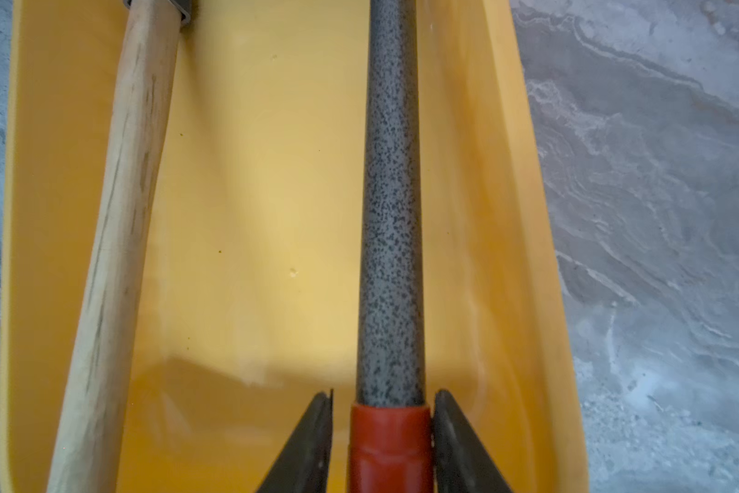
Question: The gripper needs to line up with the wooden-handled hoe at pixel 123,201; what side-to-side move does that take?
[A] right: 13 centimetres
[B] left: 13 centimetres
Answer: B

Question: I need the approach-axis distance from the fingertips to the wooden-handled hoe at pixel 123,201.
[A] 2 centimetres
[B] 15 centimetres
[C] 4 centimetres
[D] 8 centimetres
Answer: D

Question: To aim the TCP right at the wooden-handled hoe at pixel 123,201, is that up or down in the image?
[A] up
[B] down
Answer: A

